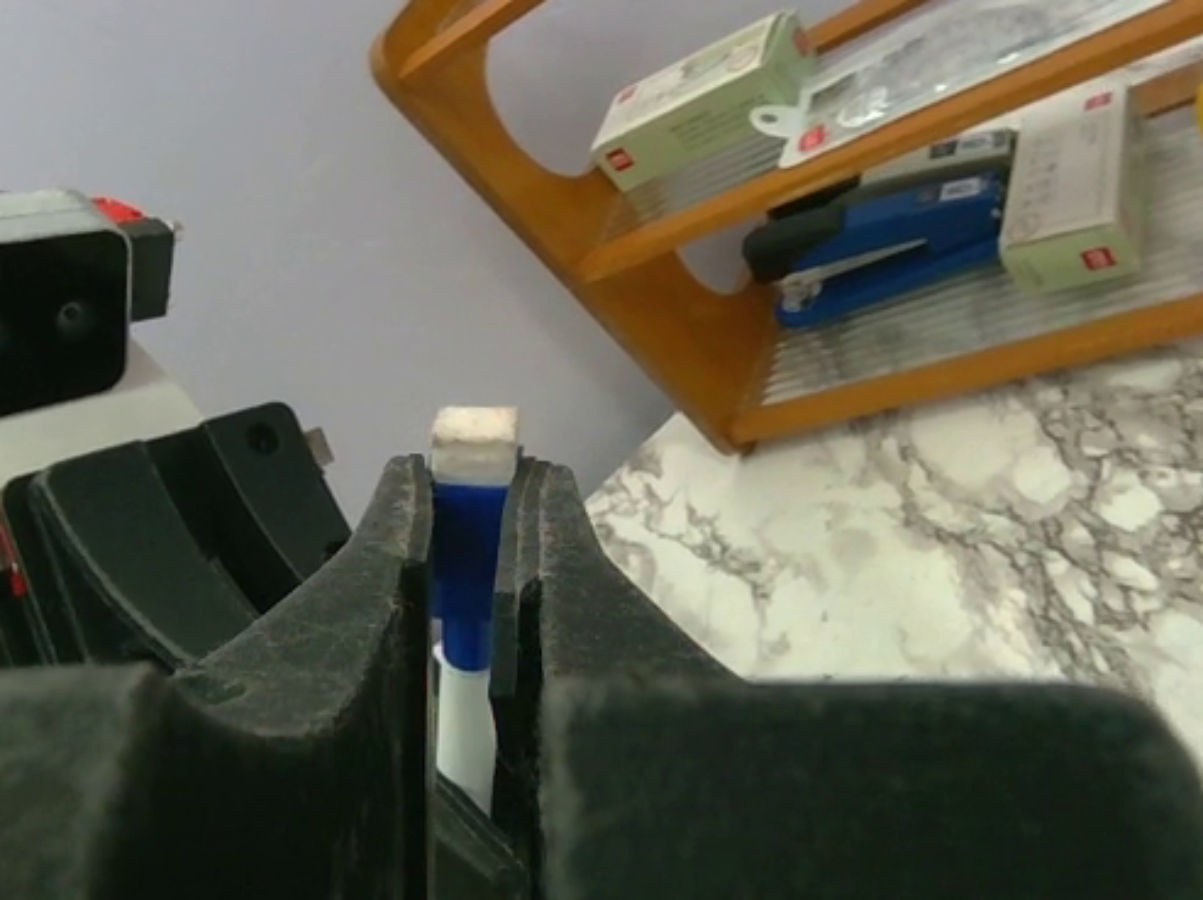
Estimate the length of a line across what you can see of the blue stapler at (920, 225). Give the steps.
Physical size ≈ 14.1 cm
Edges: (766, 282), (1005, 195)
Size in the image = √((1005 − 766)² + (282 − 195)²) = 254 px
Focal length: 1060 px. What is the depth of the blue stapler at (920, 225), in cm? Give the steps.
Distance from the camera = focal length × physical size / size in the image = 1060 × 14.1 / 254 = 58.8 cm
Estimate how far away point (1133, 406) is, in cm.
45.7
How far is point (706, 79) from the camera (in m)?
0.521
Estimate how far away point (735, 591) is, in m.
0.544
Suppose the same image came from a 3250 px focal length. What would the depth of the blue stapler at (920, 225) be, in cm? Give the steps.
Distance from the camera = focal length × physical size / size in the image = 3250 × 14.1 / 254 = 180.4 cm
